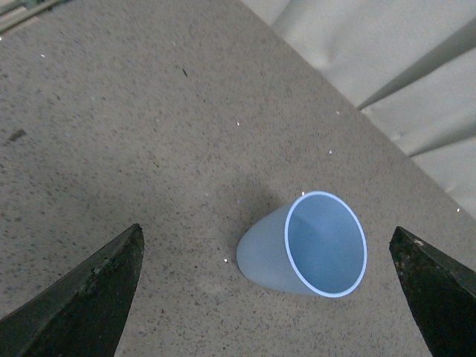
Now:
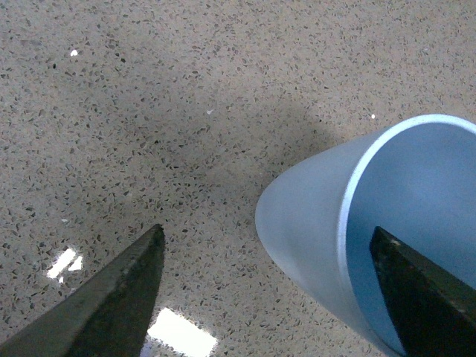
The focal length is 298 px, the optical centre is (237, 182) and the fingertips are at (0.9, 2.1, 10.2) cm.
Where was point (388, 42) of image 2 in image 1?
[307, 148]
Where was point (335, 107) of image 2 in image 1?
[280, 188]
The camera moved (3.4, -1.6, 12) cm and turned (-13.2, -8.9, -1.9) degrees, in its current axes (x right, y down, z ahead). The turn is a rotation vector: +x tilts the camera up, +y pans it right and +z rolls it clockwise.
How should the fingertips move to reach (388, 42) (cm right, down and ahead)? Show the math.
Match in image 1: (307, 148)
Lens distortion: small
With the camera's turn undone = (307, 148) rotated by (13.2, 8.9, 1.9) degrees = (366, 75)
Parallax in y = 75 - 42 = 33 px
Pixels from centre = 75 - 182 = -107 px
Depth = (focal length * move down - pixels from centre * move ahead) / parallax = (298 * (-1.6) - (-107) * 12) / 33 = (-476.8 - (-1284)) / 33 = 807.2 / 33 = 24.5 cm
Right of the camera ≈ 12.6 cm
Down from the camera ≈ -11.7 cm
From the fingertips = (right, down, depth) - fingertips = (12.6, -11.7, 24.5) - (0.9, 2.1, 10.2) = (11.7, -13.8, 14.3) cm
Is that point where the fingertips would close? no
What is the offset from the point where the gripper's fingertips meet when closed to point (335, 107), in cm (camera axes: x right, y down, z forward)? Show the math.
Match in image 1: (280, 188)
Lens distortion: small
With the camera's turn undone = (280, 188) rotated by (13.2, 8.9, 1.9) degrees = (331, 120)
Parallax in y = 120 - 107 = 13 px
Pixels from centre = 120 - 182 = -62 px
Depth = (focal length * move down - pixels from centre * move ahead) / parallax = (298 * (-1.6) - (-62) * 12) / 13 = (-476.8 - (-744)) / 13 = 267.2 / 13 = 20.6 cm
Right of the camera = (x - centre x) * depth / focal length = (335 - 237) * 20.6 / 298 = 6.8 cm
Down from the camera = (y - centre y) * depth / focal length = (107 - 182) * 20.6 / 298 = -5.2 cm
From the fingertips = (right, down, depth) - fingertips = (6.8, -5.2, 20.6) - (0.9, 2.1, 10.2) = (5.9, -7.3, 10.4) cm
Is that point where the fingertips would close? no
